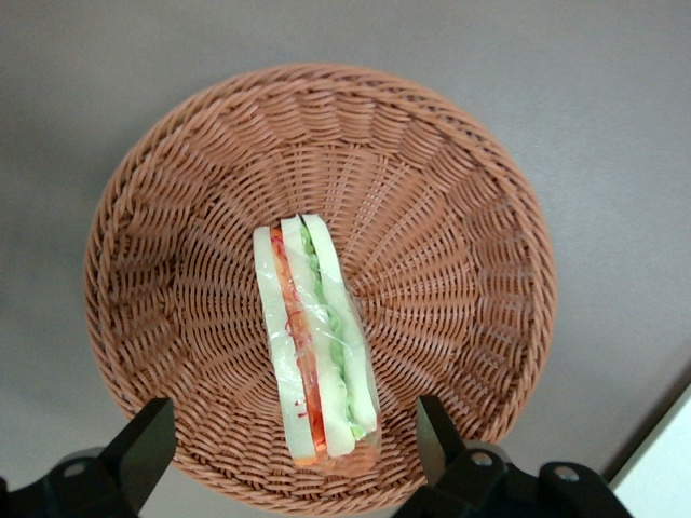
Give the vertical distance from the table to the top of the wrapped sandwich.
Its top is 13.2 cm up.
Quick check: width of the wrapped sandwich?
I'd estimate 5.0 cm.
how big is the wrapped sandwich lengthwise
About 18.1 cm.
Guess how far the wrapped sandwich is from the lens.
It's 21.7 cm away.
